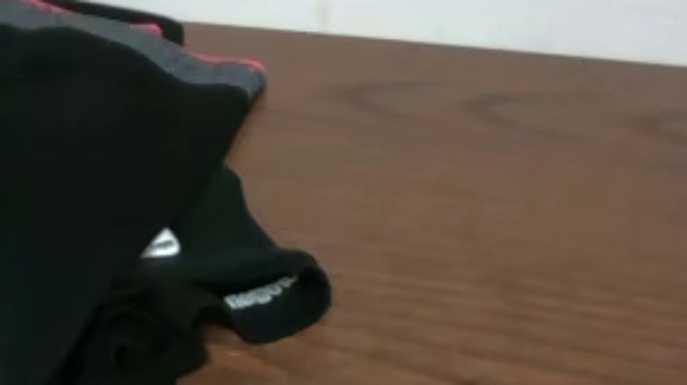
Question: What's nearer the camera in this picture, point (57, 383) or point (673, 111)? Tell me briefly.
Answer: Closer: point (57, 383)

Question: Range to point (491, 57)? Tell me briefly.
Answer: Depth: 23.4 in.

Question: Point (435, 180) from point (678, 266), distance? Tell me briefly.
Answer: I get 5.3 in.

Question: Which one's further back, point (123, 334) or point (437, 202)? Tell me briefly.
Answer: Point (437, 202) is farther.

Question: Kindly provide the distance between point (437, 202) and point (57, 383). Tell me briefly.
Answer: Estimated: 8.7 in.

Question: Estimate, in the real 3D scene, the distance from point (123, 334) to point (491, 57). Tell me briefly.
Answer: Close to 15.1 in.

